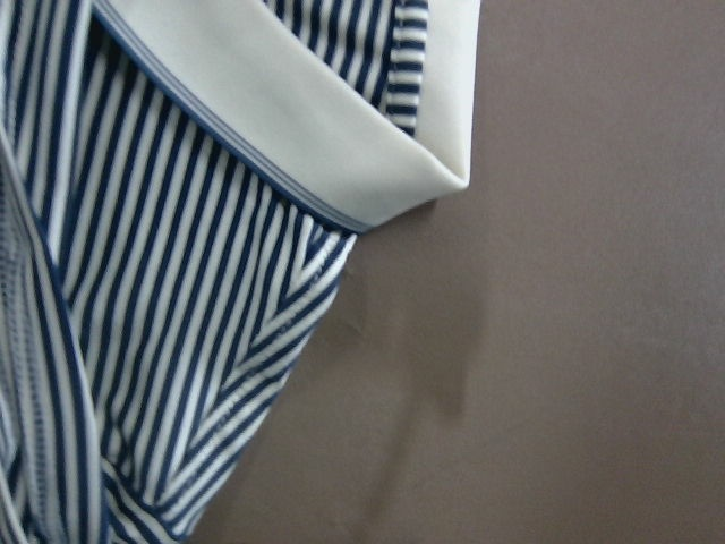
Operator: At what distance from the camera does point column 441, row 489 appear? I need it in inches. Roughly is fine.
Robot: 8
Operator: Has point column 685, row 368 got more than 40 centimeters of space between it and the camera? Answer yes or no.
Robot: No
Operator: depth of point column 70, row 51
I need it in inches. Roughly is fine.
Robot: 6
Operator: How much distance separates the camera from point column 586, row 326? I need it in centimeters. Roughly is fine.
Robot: 20
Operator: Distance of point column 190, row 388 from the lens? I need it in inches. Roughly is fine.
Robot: 7
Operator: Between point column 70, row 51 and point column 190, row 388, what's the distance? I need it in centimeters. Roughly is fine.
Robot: 11
